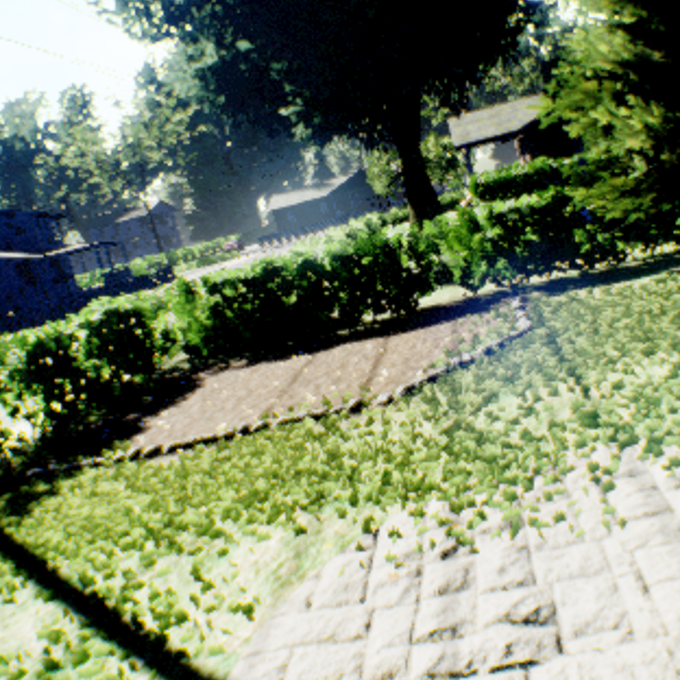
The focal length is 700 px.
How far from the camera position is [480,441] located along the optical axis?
22.1 feet

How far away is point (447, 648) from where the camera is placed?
13.5 feet

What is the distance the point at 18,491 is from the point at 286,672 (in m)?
6.39

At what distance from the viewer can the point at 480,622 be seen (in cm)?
423

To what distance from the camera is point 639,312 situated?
9601 mm

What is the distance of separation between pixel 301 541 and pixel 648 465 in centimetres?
283

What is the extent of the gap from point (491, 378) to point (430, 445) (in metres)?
1.89

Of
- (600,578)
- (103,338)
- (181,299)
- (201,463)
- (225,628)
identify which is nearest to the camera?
(600,578)

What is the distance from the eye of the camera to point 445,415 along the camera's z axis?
7.87 meters

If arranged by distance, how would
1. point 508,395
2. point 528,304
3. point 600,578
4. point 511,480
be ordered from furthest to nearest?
1. point 528,304
2. point 508,395
3. point 511,480
4. point 600,578

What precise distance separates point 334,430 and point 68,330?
592 centimetres

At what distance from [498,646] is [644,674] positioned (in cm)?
80

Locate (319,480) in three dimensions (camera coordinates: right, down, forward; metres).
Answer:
(-0.17, 1.32, 6.97)

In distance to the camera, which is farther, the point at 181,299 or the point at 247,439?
the point at 181,299

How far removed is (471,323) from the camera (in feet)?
39.2

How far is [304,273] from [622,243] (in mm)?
6350

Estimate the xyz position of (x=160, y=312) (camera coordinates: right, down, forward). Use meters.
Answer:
(-3.97, -0.69, 16.04)

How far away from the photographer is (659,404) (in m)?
6.37

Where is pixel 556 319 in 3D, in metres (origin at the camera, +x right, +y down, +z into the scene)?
(3.39, -0.35, 10.61)

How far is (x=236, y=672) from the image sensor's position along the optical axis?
450 cm

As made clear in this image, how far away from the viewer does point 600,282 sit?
12.5 metres

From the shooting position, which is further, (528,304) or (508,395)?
(528,304)

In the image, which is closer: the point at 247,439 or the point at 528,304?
the point at 247,439
